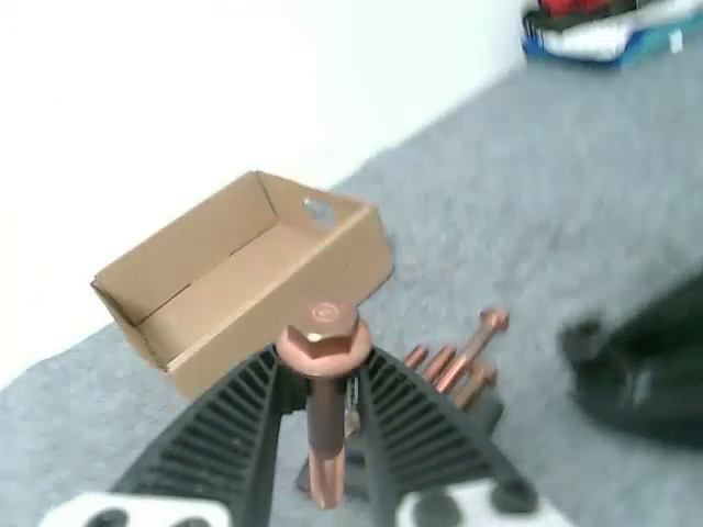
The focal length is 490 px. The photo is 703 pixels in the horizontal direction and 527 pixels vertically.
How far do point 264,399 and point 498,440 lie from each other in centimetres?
21.6

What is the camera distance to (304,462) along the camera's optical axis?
290mm

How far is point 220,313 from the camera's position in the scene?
449mm

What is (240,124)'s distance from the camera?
19.76 inches

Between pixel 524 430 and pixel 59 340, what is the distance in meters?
0.433

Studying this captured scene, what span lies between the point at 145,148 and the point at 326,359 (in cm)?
42.3

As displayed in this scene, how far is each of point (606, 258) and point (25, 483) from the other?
45.3 cm

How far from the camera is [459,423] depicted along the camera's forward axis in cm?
9.2

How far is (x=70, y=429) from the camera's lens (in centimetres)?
39.1

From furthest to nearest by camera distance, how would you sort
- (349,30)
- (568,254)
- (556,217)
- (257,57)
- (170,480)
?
1. (349,30)
2. (257,57)
3. (556,217)
4. (568,254)
5. (170,480)

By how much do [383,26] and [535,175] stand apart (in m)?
0.237

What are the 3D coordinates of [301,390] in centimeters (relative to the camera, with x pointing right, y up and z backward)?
(-1.1, -3.0, -11.7)

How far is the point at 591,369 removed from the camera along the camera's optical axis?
0.161 meters

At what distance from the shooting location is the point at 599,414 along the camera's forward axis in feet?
0.516

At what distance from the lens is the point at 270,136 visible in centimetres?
52.3

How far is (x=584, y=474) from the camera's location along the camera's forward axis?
0.831 ft

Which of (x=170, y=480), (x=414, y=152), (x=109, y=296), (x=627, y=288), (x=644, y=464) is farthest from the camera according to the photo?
(x=414, y=152)

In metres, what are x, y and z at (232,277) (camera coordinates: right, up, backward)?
(-0.116, -0.013, -0.488)

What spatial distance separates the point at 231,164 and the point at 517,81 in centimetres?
38.0

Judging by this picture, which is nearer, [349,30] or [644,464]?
[644,464]

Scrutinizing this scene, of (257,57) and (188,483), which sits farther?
(257,57)

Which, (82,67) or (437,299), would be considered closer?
(437,299)

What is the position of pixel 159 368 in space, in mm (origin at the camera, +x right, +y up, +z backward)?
(-121, -66, -317)
